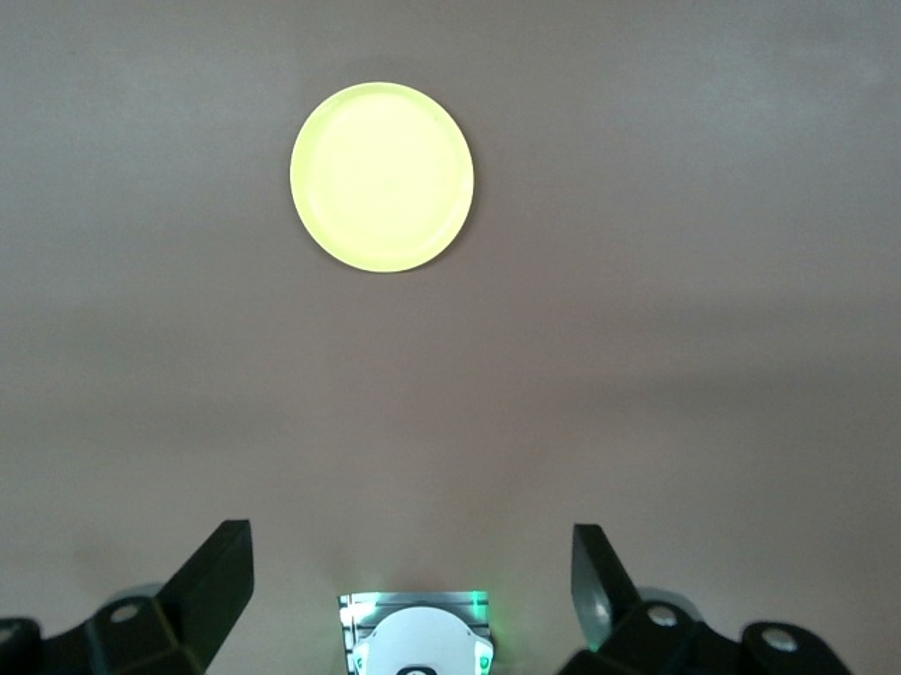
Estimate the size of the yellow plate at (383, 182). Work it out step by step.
True size ≈ 18.5 cm
Edge pixels: (314, 110), (448, 243)
Size in the image = √((448 - 314)² + (243 - 110)²) = 189 px
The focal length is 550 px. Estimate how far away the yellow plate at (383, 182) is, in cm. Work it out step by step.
Depth = focal length · true size / size in the image = 550 · 18.5 / 189 = 53.8 cm
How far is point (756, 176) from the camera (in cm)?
55.9
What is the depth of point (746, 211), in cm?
56.9
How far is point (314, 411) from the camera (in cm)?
63.9
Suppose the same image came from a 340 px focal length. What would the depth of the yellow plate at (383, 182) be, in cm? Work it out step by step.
Depth = focal length · true size / size in the image = 340 · 18.5 / 189 = 33.3 cm
